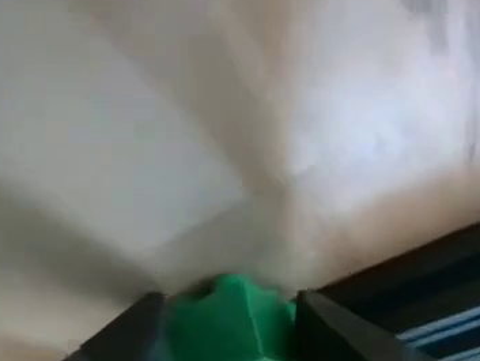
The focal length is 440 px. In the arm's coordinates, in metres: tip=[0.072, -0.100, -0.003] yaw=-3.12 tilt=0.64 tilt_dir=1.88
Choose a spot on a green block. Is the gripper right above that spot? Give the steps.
Green block: pixel (227, 341)
Where the gripper would land: (225, 313)
Offset right in the picture ≈ -0.003 m
Offset up in the picture ≈ 0.006 m, after correcting for the viewing angle (in raw pixels, the point is below the landing spot)
Picture right, in the arm's axes = (cos(yaw), sin(yaw)) = (cos(-3.12), sin(-3.12)) = (-1.000, -0.022)
Picture up, in the arm's axes = (-sin(yaw), cos(yaw)) = (0.022, -1.000)
Move = offset right × picture right + offset up × picture up = -0.003 × (-1.000, -0.022) + 0.006 × (0.022, -1.000) = (0.003, -0.006) m
New position = tip + move = (0.072, -0.100) + (0.003, -0.006) = (0.075, -0.106) m
Length of the move = √(0.003² + (-0.006)²) = 0.007 m
Lined up (within 0.02 m)? 0.007 < 0.02, so yes
